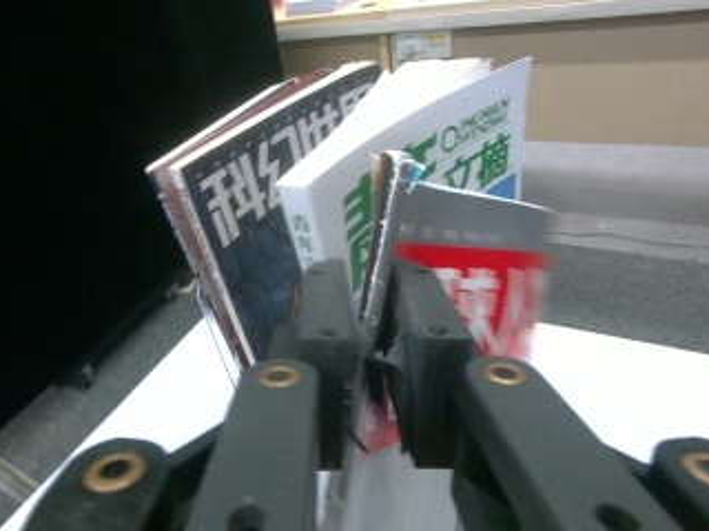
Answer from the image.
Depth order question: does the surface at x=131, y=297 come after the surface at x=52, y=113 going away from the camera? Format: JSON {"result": true}
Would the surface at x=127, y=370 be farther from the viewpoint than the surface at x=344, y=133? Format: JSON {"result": true}
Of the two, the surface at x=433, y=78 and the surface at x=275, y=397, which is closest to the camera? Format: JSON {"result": "surface at x=275, y=397"}
